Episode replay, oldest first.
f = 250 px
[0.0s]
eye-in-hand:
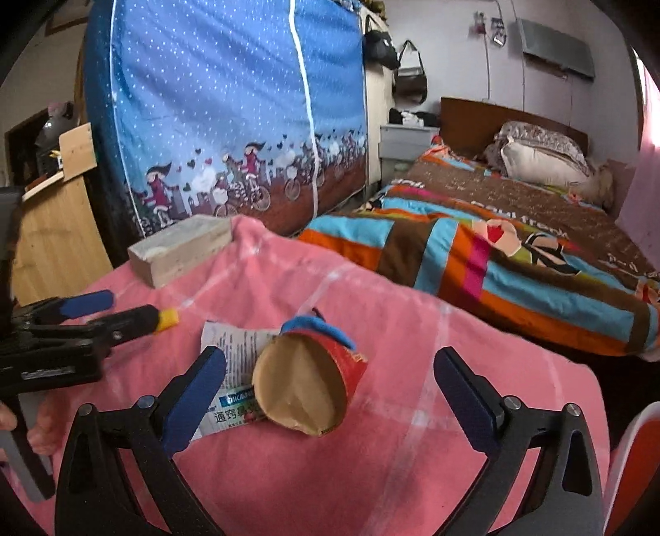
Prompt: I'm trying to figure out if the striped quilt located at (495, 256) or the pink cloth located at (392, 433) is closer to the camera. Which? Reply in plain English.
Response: The pink cloth is in front.

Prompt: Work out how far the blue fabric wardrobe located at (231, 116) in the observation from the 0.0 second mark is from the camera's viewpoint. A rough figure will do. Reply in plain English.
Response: Approximately 661 mm.

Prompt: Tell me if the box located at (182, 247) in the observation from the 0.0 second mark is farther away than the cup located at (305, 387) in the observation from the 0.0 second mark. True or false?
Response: True.

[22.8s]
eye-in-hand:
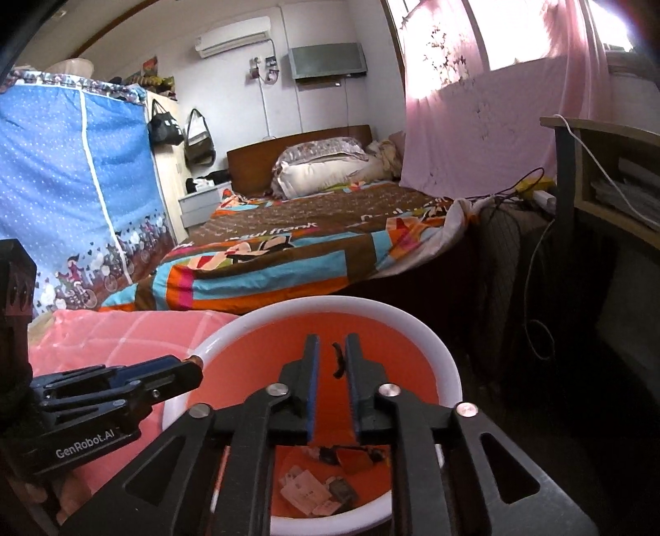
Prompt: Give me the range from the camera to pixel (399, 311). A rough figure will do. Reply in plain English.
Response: Pixel (399, 311) sits about 273 mm away.

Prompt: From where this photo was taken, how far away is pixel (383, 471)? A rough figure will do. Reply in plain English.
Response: 323 mm or so.

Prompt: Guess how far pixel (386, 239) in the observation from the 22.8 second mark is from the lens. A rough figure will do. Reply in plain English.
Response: It's roughly 599 mm from the lens.

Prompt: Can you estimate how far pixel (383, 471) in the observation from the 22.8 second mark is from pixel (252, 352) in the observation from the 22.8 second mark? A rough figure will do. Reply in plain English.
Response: 297 mm

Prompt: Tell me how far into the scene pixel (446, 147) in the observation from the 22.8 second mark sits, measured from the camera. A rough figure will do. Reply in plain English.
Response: I'd estimate 1089 mm.

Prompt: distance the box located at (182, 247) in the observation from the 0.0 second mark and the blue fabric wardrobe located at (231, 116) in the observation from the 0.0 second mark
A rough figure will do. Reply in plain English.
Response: Just about 656 mm.

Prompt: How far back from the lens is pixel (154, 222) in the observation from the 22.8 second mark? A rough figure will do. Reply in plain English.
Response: Pixel (154, 222) in the observation from the 22.8 second mark sits about 1441 mm away.

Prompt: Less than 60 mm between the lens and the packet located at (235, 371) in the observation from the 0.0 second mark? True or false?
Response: False.

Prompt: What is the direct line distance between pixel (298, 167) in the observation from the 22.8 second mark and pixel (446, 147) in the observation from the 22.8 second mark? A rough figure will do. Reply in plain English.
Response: Close to 1113 mm.

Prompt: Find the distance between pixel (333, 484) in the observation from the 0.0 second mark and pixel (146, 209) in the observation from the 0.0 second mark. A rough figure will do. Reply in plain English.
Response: Around 757 mm.

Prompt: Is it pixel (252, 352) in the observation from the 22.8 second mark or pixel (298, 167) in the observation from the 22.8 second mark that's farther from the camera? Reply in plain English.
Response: Pixel (298, 167) in the observation from the 22.8 second mark is further away.

